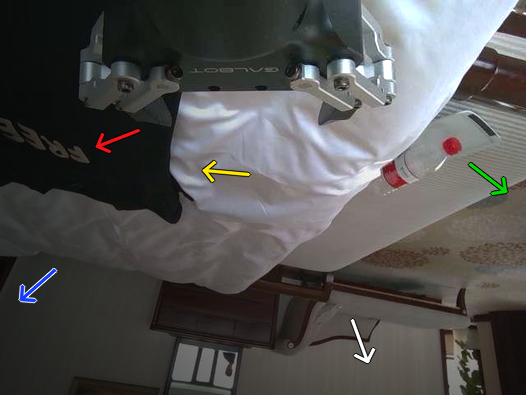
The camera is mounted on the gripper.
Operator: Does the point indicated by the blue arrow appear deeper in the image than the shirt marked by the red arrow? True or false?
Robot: True
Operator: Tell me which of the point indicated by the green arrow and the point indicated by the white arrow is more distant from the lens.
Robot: The point indicated by the white arrow
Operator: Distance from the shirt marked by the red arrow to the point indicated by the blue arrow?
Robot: Approximately 3.7 m
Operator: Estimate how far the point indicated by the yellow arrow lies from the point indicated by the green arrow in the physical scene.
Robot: Approximately 1.8 m
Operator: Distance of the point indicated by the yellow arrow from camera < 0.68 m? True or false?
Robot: True
